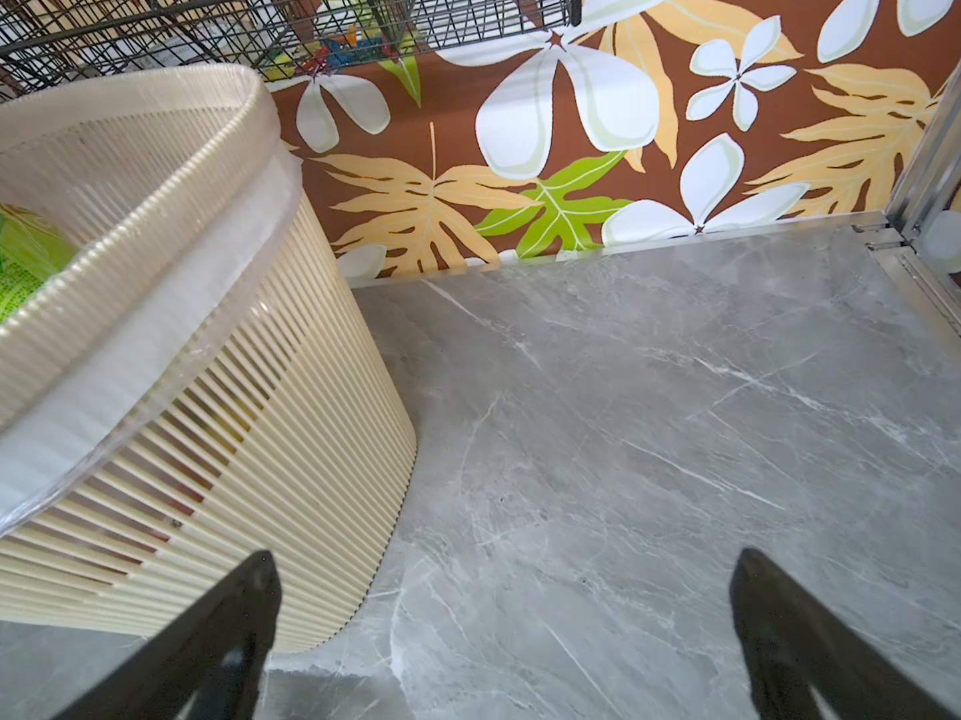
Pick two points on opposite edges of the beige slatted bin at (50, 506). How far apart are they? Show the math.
True size: about 28.6 cm
Opposite edges: (138, 73), (138, 633)
Size in pixels = 633 - 73 = 560 px
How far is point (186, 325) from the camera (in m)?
0.17
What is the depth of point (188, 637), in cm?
7.2
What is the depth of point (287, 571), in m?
0.26
